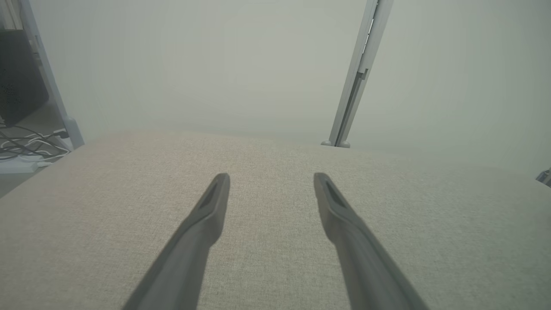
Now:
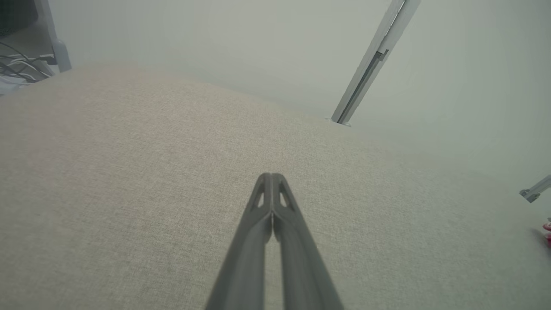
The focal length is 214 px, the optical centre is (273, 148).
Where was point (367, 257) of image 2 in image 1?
hidden
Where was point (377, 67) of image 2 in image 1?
[361, 86]
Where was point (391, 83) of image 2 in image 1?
[379, 97]
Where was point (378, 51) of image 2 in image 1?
[358, 72]
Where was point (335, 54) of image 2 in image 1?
[319, 82]
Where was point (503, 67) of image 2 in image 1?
[483, 60]
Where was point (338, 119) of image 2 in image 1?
[335, 141]
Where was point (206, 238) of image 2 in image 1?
[218, 289]
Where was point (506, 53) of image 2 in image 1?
[481, 47]
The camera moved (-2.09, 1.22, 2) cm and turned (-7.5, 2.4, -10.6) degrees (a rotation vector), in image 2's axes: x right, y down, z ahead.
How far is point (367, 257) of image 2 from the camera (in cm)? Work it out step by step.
In image 1: hidden, so can't triangulate
Depth by eye ≈ 20.6 cm
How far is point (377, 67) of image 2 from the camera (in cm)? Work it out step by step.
In image 1: (361, 86)
Lens distortion: small
Corrected for the turn = (361, 86) rotated by (7.5, -2.4, 10.6) degrees = (367, 73)
Disparity in x = 367 - 377 = -10 px
Pixels from centre = 367 - 273 = 94 px
Depth = (focal length * move right - pixels from centre * move ahead) / disparity = (214 * (-2.09) - 94 * 2) / (-10) = (-447.26 - 188) / (-10) = -635.26 / (-10) = 63.5 cm
